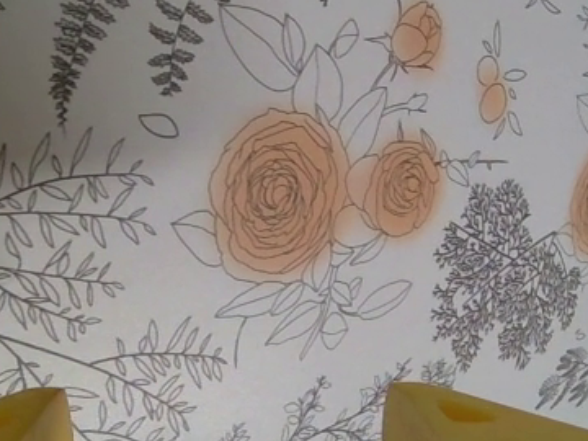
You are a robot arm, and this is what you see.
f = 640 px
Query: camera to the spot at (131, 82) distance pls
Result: 119 mm
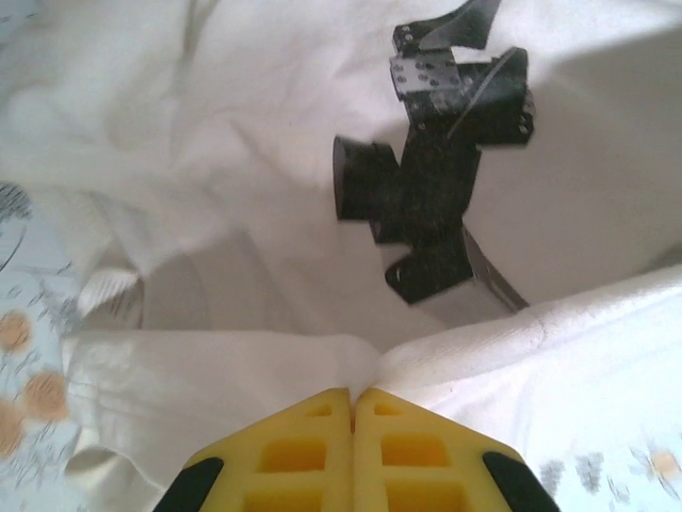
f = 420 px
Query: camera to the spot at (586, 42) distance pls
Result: 186 mm
